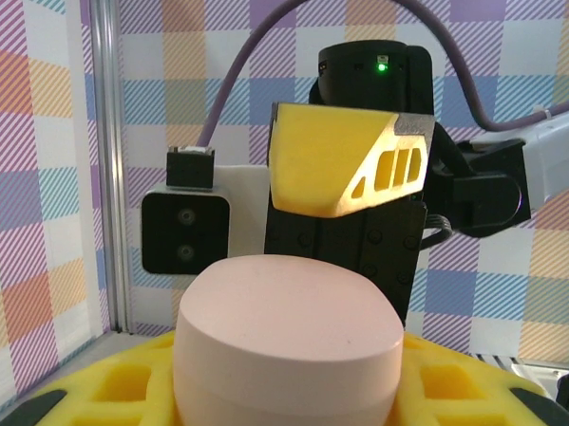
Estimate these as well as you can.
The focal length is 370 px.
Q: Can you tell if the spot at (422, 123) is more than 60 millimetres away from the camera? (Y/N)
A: Y
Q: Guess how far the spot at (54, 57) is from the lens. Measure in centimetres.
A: 62.8 centimetres
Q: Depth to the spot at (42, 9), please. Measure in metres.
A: 0.597 metres
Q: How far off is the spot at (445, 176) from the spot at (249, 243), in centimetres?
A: 12.9 centimetres
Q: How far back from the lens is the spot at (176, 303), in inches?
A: 32.2 inches
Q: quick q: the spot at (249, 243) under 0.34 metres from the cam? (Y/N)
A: Y
